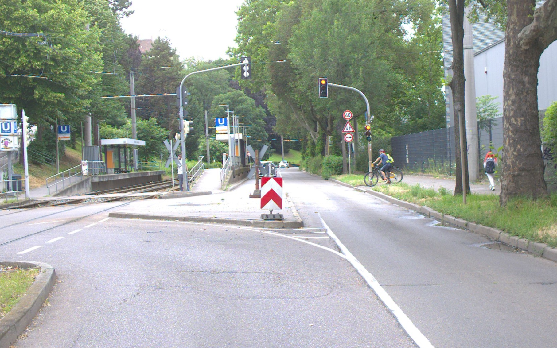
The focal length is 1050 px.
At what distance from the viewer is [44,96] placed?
6132 centimetres

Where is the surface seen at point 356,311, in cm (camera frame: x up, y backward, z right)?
(-138, -1063, 79)

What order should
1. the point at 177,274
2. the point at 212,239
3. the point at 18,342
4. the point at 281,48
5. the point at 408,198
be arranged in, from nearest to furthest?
the point at 18,342, the point at 177,274, the point at 212,239, the point at 408,198, the point at 281,48

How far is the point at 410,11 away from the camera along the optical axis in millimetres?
75055

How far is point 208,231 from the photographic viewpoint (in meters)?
22.5

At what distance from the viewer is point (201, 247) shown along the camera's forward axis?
60.6 ft

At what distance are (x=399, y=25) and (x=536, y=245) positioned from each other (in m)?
58.6

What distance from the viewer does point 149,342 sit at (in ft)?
28.7

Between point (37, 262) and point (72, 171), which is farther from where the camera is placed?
point (72, 171)

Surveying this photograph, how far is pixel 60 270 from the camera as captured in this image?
13280 mm

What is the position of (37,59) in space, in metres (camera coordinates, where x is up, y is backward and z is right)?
(6.44, -59.35, -13.61)

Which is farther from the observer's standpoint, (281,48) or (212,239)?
(281,48)

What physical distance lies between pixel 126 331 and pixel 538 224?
36.4 ft

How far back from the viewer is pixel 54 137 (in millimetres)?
77307

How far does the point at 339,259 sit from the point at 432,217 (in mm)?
12373

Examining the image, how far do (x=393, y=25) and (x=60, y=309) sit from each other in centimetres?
6690

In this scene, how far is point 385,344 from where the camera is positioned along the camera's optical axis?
875 cm

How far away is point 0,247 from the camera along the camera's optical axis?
62.5ft

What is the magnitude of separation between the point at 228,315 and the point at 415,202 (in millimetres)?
24976

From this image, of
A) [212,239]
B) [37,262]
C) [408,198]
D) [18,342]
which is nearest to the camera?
[18,342]

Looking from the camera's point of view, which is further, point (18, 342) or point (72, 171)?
point (72, 171)

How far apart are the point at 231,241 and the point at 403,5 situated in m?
57.4

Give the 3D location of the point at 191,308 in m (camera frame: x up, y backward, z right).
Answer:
(-1.36, -10.72, -0.89)
